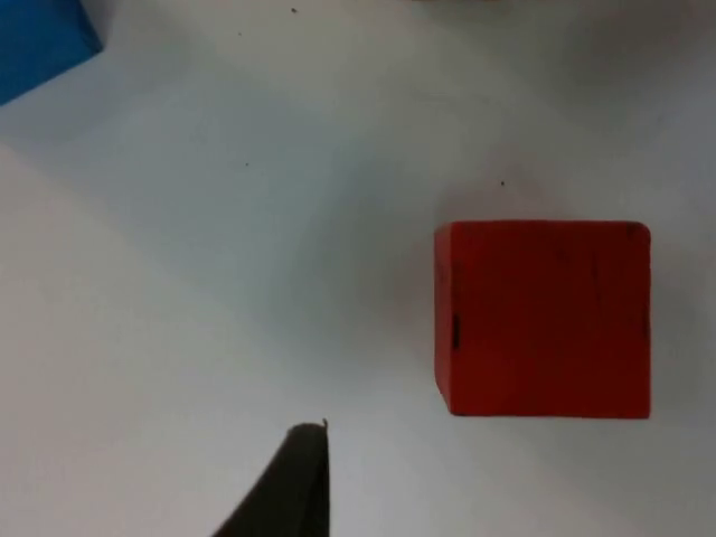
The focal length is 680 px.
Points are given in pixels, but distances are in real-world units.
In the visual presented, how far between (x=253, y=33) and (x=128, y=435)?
13.6 cm

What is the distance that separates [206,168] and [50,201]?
51 millimetres

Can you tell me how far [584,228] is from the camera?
171mm

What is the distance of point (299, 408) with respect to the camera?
22.0 cm

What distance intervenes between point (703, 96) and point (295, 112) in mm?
130

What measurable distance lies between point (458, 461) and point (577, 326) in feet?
0.233

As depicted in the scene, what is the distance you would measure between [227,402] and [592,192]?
13.5 centimetres

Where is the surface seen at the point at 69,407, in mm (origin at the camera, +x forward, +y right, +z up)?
(222, -92, -39)

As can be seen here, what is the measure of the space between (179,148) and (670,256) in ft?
0.528

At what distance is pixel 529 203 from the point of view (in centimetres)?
22.0

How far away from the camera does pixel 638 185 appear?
219 millimetres

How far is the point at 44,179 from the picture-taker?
223 mm

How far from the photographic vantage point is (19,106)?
223mm

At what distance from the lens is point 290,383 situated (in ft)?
0.723

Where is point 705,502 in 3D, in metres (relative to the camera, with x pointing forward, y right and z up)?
(0.217, 0.110, -0.068)

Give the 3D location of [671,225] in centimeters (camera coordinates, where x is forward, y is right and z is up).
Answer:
(21.8, 10.0, 2.0)

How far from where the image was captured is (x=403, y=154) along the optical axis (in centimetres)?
22.0

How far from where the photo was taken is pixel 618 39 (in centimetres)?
21.9
